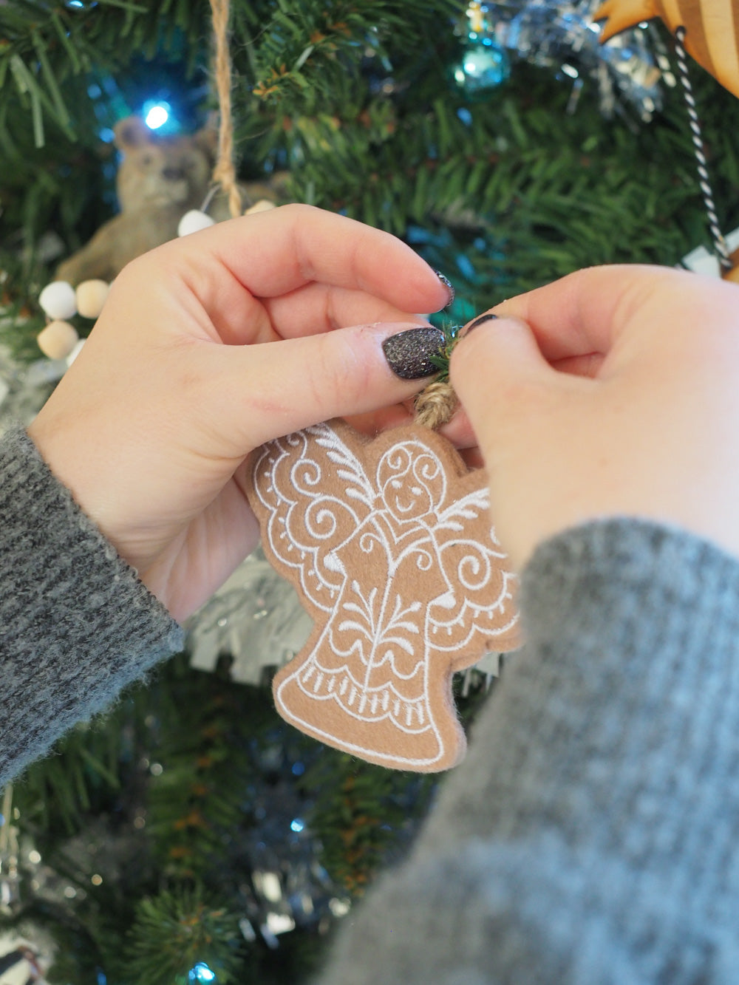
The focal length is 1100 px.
Find the true width of the black and white striped cord at pixel x=700, y=153. Use millimetres. Just the number.
3
What's the range from the camera to the black and white striped cord at pixel x=700, y=153? Use millimetres. Just the number.
343
